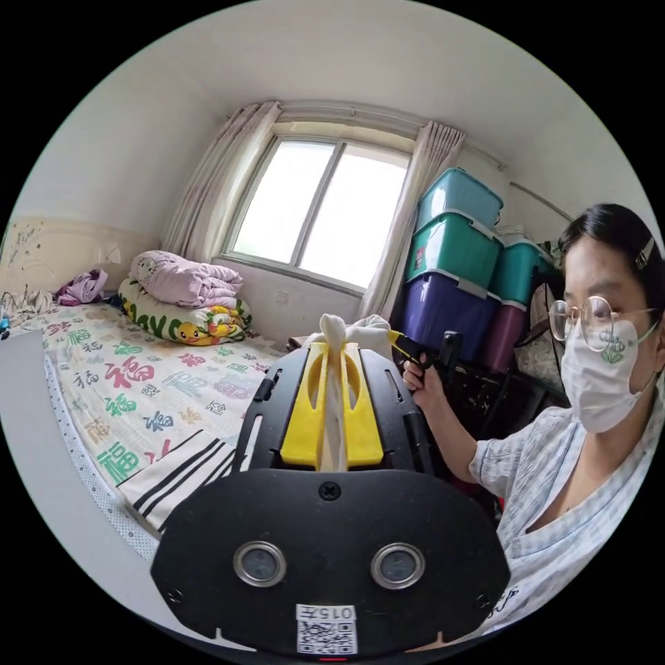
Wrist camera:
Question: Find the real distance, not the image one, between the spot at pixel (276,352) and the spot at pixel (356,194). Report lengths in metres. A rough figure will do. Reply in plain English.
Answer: The segment joining the spot at pixel (276,352) and the spot at pixel (356,194) has a length of 1.53m.

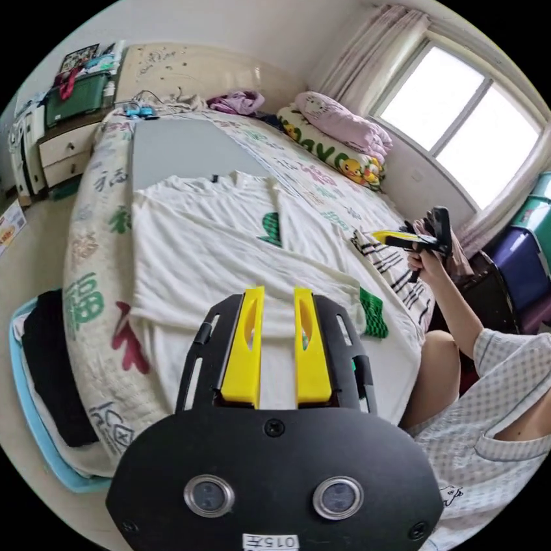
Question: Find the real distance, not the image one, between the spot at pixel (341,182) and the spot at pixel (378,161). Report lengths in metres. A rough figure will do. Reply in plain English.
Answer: The segment joining the spot at pixel (341,182) and the spot at pixel (378,161) has a length of 0.55m.

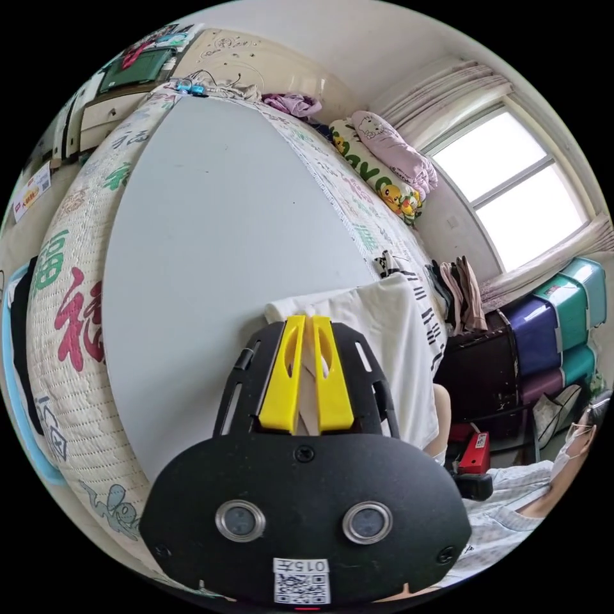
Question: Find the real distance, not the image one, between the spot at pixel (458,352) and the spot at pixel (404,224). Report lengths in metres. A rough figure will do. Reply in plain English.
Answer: The segment joining the spot at pixel (458,352) and the spot at pixel (404,224) has a length of 1.03m.

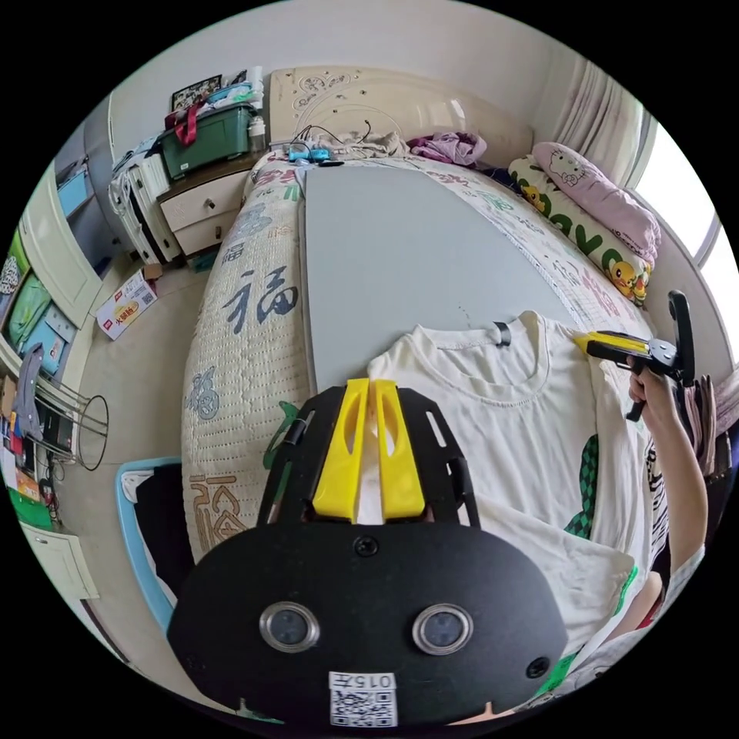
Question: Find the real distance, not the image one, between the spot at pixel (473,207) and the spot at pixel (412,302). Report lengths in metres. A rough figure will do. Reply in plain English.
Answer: The segment joining the spot at pixel (473,207) and the spot at pixel (412,302) has a length of 0.55m.

